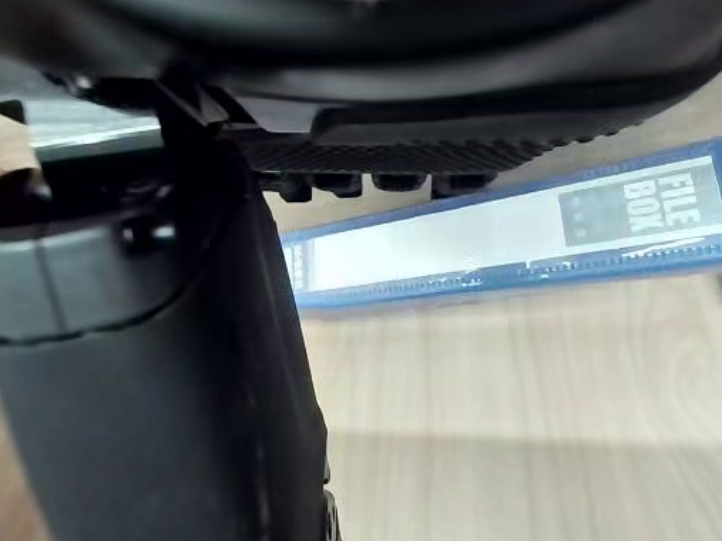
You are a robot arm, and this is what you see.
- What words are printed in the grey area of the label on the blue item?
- The grey area has the words "FILE BOX" printed in white.
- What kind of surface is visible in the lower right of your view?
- A pale wood-grain surface
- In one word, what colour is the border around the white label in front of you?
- Blue
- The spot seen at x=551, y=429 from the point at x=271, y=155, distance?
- 26.8 centimetres.
